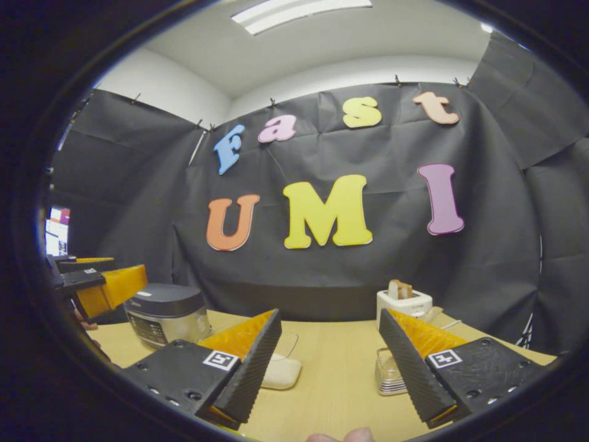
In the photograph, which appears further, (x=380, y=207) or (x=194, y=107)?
(x=194, y=107)

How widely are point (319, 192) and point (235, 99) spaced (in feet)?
7.402

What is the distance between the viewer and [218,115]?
1.870 meters

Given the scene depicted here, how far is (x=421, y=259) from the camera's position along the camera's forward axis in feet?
1.984

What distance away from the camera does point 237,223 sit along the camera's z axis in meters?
0.963

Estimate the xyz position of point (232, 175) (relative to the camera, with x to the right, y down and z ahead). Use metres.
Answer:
(-0.364, -0.298, 1.107)

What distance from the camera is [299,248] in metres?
0.796

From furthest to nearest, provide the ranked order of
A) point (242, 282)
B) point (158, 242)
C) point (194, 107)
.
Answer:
point (194, 107), point (158, 242), point (242, 282)

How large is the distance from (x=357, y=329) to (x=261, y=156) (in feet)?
3.415

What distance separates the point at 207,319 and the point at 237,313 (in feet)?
1.324

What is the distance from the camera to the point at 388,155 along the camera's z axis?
0.750m

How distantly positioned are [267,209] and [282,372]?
0.743m

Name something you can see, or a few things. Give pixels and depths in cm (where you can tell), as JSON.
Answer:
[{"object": "wooden table", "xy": [335, 381], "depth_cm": 29.1}, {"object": "clear chopstick holder", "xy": [388, 372]}, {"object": "cooker", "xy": [167, 312], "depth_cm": 36.1}]

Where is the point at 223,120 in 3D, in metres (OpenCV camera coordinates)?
(-0.853, -1.294, 1.932)

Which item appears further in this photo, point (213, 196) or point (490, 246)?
point (213, 196)

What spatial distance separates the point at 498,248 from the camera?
0.457 metres

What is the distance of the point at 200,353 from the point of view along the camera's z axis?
0.222ft

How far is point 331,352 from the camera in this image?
0.441 meters
